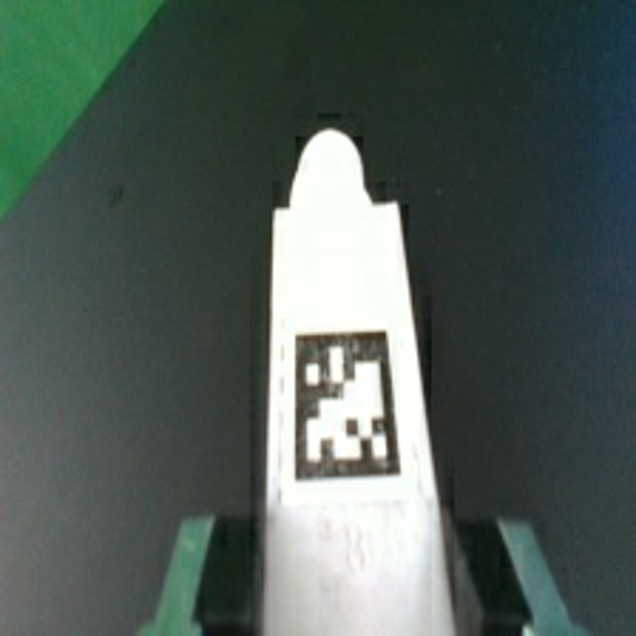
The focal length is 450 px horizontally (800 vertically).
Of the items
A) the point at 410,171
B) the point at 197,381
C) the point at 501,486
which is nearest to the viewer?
the point at 501,486

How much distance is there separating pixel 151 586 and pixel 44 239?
9.7 centimetres

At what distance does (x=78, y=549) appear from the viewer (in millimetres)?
117

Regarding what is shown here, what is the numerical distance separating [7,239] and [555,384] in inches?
7.46

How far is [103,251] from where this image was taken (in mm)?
162

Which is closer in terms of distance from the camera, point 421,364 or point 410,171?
point 421,364

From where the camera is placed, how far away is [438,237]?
0.499 ft

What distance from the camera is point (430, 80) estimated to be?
7.41 inches

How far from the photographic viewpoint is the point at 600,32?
0.193 meters

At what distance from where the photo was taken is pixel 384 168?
168 millimetres

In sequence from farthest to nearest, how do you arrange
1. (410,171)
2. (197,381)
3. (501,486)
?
(410,171) → (197,381) → (501,486)

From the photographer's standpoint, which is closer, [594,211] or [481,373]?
[481,373]

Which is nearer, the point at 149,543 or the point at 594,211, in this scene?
the point at 149,543

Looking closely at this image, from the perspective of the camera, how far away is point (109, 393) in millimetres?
136

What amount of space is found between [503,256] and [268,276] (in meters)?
0.077

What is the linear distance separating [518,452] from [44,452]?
0.132 meters

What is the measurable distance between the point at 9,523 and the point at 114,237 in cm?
6.5

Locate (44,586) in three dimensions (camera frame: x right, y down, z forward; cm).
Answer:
(-7.1, 3.9, 11.4)

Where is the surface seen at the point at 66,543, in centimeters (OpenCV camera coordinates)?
(-6.7, 3.4, 11.8)

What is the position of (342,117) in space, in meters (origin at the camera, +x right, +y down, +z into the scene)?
(0.008, -0.045, 0.182)

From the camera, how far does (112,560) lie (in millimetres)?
115

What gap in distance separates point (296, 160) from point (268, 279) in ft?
0.123

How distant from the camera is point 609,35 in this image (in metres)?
0.192
